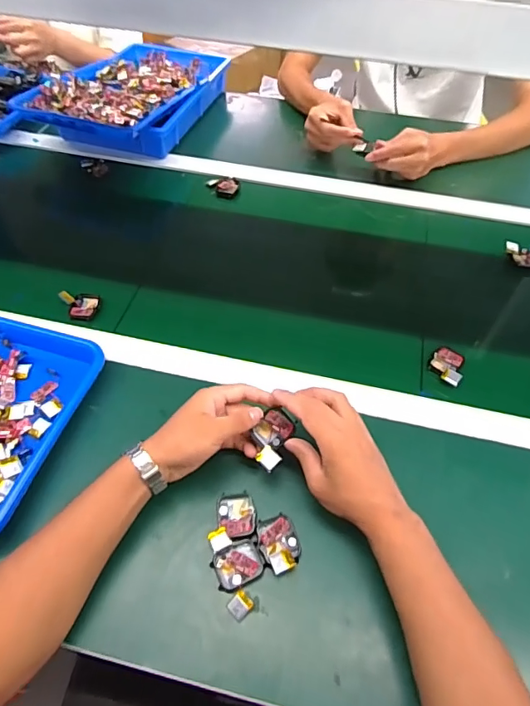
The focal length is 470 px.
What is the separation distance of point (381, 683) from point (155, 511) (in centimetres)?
25.3

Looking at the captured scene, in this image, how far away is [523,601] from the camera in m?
0.441

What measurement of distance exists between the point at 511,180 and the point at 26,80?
97.2 cm

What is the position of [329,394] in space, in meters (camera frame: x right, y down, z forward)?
(0.064, 0.041, 0.465)

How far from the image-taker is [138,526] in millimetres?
461

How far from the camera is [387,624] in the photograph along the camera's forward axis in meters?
0.422

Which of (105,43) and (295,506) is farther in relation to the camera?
(105,43)

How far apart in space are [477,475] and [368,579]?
0.170 meters

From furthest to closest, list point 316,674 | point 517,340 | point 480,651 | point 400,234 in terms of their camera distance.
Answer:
1. point 517,340
2. point 400,234
3. point 316,674
4. point 480,651

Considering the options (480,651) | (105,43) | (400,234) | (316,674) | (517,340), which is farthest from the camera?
(105,43)

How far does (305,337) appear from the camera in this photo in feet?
2.934

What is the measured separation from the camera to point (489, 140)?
87.2 centimetres

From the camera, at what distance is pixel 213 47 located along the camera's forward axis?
2057 millimetres

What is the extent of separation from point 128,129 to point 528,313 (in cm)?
79.7

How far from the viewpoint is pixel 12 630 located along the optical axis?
371 millimetres

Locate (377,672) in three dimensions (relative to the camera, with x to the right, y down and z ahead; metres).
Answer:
(0.097, 0.275, 0.403)

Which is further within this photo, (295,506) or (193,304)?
(193,304)

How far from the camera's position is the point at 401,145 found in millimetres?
781

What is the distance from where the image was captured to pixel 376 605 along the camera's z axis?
16.97 inches

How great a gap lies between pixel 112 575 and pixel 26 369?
271 millimetres

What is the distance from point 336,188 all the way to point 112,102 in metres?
0.405

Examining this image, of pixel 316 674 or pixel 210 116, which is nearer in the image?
pixel 316 674

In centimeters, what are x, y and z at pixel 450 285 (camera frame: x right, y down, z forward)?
(47.7, -17.4, 120.3)
